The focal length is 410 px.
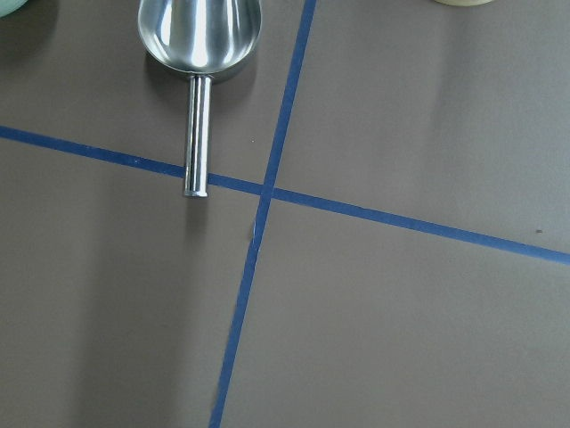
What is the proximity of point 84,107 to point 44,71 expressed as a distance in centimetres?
4.5

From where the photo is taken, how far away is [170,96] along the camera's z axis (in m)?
0.362

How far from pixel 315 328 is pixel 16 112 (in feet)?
1.062

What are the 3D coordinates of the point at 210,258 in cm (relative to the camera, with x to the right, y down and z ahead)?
(-6.8, 4.1, 36.9)

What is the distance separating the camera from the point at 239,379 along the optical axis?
37.3cm

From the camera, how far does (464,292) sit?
384 mm

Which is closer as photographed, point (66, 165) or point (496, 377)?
point (66, 165)

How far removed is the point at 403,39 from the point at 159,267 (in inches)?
11.84

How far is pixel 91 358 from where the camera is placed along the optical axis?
36.4 centimetres

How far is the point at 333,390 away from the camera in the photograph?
379mm

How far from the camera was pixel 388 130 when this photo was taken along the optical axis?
376 mm

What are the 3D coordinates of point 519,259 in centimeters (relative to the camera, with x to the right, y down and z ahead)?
(22.0, 4.4, 38.7)

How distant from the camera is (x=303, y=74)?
37.0 cm

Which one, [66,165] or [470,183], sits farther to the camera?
[470,183]

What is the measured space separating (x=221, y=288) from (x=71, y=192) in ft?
0.509

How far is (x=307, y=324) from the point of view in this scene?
14.79 inches

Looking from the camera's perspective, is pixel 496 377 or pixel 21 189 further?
pixel 496 377

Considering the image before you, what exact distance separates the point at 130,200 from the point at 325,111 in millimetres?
190

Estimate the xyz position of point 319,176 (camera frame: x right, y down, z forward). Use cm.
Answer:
(3.0, -3.2, 37.3)

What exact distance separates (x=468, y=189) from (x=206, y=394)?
0.304 meters

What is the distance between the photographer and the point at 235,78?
36.5 cm
